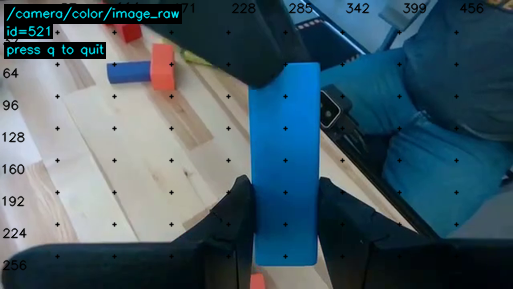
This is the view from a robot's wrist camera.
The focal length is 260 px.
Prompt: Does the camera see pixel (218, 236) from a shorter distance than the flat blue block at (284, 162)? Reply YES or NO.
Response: YES

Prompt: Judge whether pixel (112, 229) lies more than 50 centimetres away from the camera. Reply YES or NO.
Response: NO

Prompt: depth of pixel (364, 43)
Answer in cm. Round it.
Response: Somewhere near 204 centimetres.

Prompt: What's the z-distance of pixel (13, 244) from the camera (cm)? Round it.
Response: Somewhere near 24 centimetres.

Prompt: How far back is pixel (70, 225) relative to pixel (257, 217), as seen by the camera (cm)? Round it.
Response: Roughly 16 centimetres farther from the camera.

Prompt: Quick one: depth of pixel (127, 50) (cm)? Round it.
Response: 38 centimetres or so.

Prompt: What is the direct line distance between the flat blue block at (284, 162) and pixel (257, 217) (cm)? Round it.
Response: Straight line: 2 centimetres.

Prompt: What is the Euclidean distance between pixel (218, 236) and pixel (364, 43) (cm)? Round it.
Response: roughly 231 centimetres

